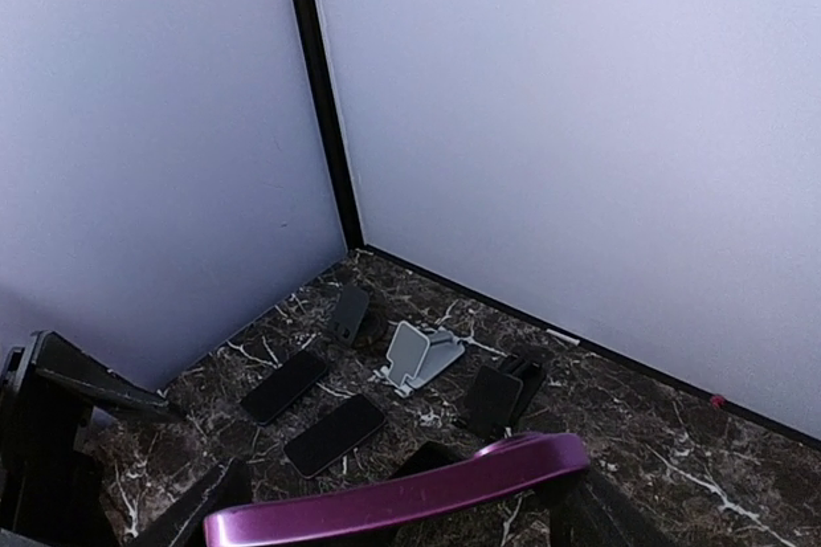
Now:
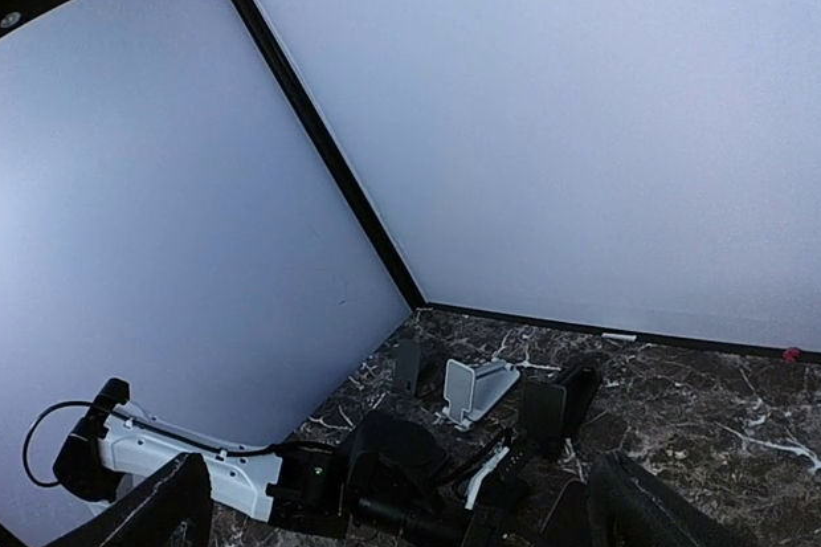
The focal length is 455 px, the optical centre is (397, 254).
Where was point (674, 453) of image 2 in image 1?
[607, 464]
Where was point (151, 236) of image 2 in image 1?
[104, 110]
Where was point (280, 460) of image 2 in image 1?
moved
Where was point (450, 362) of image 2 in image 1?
[402, 323]
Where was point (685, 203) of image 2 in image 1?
[678, 245]
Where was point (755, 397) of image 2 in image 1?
[682, 431]
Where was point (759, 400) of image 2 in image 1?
[686, 435]
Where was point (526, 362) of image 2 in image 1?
[470, 338]
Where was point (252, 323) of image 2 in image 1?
[189, 230]
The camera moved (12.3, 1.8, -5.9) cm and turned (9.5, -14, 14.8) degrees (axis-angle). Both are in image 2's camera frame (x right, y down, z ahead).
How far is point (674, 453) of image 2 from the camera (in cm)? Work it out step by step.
In image 1: (607, 464)
Lens distortion: too large to triangulate
Estimated depth ≈ 43.1 cm
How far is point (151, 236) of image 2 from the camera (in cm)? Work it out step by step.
In image 1: (104, 110)
Lens distortion: too large to triangulate
Estimated depth ≈ 72.8 cm
